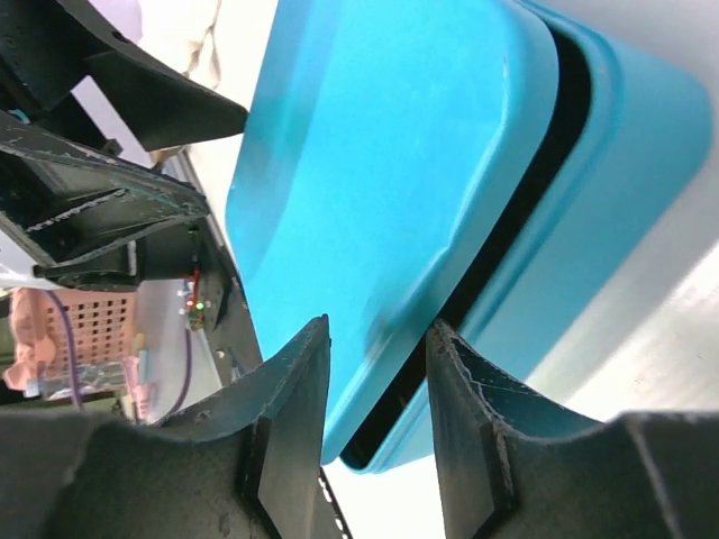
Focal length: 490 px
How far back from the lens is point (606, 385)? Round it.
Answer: I'd estimate 0.17 meters.
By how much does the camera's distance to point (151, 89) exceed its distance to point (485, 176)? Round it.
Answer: About 0.16 meters.
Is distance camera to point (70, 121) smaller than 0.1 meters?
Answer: No
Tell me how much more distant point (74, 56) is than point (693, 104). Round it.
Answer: 0.14 meters, approximately.
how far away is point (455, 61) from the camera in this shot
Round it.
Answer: Looks like 0.13 meters.
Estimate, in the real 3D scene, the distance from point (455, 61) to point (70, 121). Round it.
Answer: Best guess: 0.24 meters.
